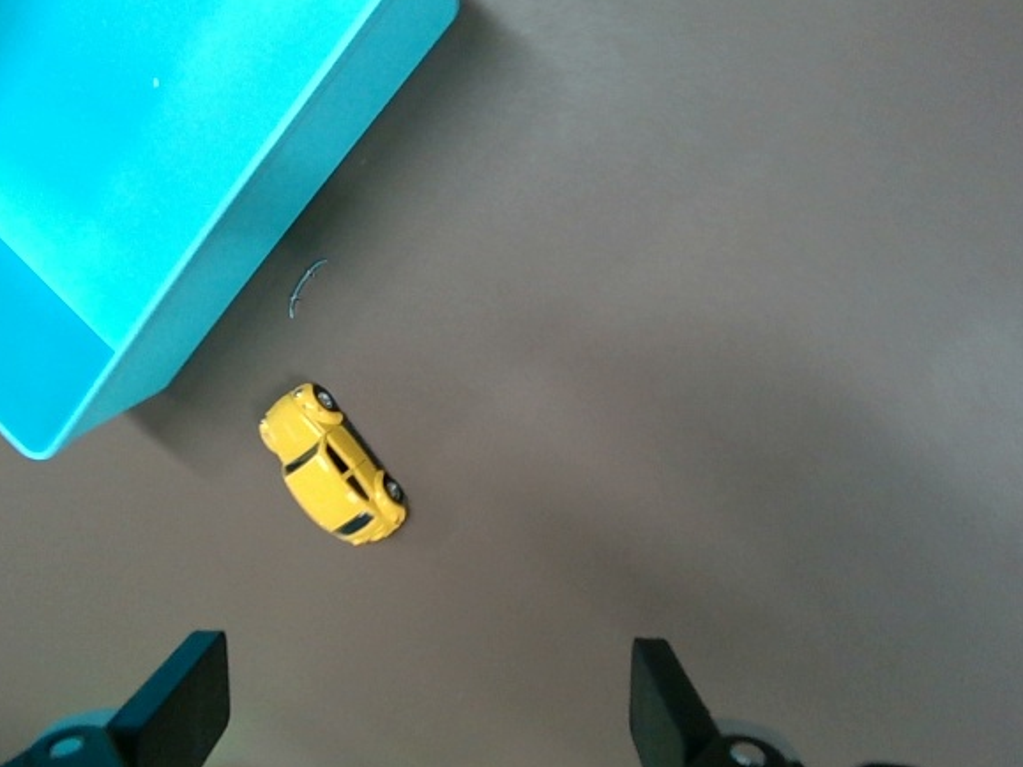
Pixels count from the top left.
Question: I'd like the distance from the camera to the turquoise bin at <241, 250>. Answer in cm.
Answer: Approx. 36 centimeters.

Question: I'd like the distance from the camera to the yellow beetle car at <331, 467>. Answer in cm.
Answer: Approx. 39 centimeters.

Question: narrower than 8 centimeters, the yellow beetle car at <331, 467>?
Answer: Yep.

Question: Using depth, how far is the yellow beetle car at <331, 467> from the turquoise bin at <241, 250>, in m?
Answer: Approx. 0.13 meters.

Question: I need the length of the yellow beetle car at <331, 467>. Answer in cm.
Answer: Approx. 10 centimeters.

